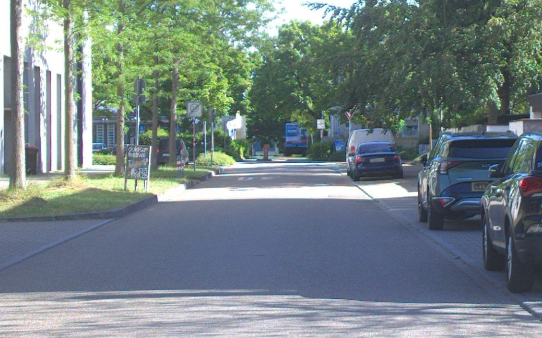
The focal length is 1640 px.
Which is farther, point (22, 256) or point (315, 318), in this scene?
point (22, 256)

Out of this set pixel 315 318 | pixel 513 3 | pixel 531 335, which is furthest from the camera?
pixel 513 3

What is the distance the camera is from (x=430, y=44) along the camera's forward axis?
180 ft

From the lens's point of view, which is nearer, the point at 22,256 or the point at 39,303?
the point at 39,303

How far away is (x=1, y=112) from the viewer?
5431cm

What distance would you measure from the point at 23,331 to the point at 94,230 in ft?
47.8

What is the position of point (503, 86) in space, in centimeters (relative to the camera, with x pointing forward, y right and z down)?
(5499, 780, -276)

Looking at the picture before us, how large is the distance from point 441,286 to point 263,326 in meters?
4.15

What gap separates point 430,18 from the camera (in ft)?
182

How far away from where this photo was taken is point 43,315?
47.7ft

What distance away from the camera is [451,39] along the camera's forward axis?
2198 inches

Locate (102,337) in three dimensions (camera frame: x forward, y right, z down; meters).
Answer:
(12.64, -1.29, 1.29)

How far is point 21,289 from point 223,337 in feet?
16.1

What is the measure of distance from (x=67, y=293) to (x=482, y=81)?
40.2 metres

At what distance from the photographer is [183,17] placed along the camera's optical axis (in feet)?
205

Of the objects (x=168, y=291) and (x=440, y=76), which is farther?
(x=440, y=76)

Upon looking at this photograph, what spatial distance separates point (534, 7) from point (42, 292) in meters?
42.6

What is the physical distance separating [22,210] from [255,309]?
17701mm

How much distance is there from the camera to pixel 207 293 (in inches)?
635

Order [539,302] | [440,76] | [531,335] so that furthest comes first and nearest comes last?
[440,76], [539,302], [531,335]

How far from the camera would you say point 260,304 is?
15092 mm

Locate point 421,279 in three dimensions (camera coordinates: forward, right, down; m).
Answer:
(17.80, 1.64, 1.19)

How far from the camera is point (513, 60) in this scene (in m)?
56.6
